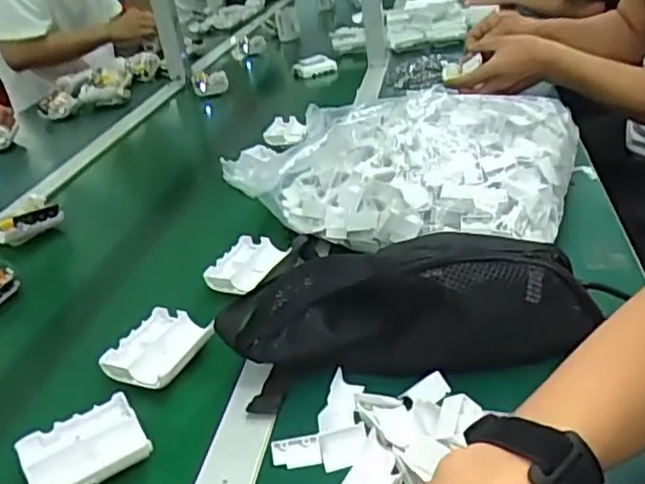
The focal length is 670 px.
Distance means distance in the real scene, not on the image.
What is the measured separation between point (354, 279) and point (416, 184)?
19.3cm

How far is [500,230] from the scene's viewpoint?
578 millimetres

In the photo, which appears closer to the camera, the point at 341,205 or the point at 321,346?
the point at 321,346

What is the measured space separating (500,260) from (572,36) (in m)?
0.715

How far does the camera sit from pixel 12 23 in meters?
1.666

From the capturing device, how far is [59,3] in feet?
5.769

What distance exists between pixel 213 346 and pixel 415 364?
0.168 m

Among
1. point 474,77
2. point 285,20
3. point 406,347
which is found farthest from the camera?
point 285,20

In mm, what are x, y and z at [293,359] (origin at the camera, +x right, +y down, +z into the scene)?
(-22, 89, 506)

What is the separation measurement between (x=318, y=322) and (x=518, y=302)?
146 millimetres

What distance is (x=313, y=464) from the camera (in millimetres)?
442

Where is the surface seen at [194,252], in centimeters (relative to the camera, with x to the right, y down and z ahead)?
(-22.7, 1.9, 119.3)

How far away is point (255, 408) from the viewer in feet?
1.598

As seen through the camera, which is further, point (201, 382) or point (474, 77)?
point (474, 77)

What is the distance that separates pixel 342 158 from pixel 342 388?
1.018ft

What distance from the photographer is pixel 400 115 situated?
0.698m

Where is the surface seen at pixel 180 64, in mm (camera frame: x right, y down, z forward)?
(-304, -380, 1435)

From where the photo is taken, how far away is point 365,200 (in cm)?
66.6

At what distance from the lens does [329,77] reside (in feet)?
4.452

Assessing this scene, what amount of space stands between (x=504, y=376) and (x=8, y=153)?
40.59 inches

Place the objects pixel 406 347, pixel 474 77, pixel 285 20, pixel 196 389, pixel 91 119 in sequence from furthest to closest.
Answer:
1. pixel 285 20
2. pixel 91 119
3. pixel 474 77
4. pixel 196 389
5. pixel 406 347

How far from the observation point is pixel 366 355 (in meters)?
0.501

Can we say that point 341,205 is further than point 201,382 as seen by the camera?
Yes
